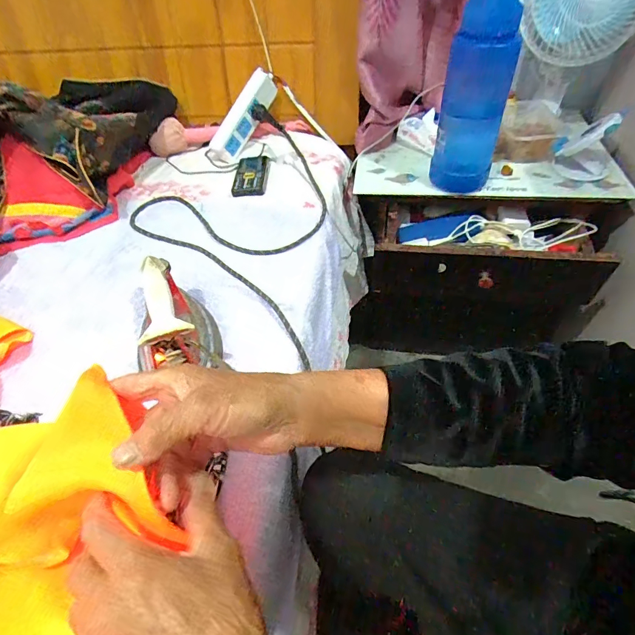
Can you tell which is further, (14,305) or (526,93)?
(526,93)

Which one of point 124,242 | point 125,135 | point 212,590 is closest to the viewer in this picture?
point 212,590

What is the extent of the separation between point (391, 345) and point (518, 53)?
691 millimetres

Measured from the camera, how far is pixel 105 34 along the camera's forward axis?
0.84 metres

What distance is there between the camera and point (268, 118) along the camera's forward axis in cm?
80.0

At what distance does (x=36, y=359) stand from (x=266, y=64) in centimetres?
69.0

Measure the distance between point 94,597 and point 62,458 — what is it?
94mm

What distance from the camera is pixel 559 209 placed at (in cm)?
74.2

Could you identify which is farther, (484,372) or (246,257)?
(246,257)

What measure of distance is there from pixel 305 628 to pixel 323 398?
34.3 cm

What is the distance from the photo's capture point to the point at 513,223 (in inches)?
30.45

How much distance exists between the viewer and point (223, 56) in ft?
2.63

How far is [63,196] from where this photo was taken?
0.69m

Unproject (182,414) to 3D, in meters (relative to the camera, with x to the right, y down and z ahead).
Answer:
(-0.080, 0.058, 0.243)

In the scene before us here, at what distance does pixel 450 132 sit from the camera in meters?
0.68

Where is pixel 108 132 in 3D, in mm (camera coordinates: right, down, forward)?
(-354, -315, 694)

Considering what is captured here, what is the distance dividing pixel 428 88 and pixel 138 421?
893 millimetres

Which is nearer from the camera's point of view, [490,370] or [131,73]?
[490,370]

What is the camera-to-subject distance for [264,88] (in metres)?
0.82

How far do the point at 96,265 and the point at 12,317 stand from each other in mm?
124

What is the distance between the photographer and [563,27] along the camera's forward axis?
72.2 cm

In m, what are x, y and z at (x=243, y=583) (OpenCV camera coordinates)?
(-0.042, 0.150, 0.231)

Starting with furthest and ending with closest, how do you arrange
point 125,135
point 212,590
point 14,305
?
point 125,135 → point 14,305 → point 212,590
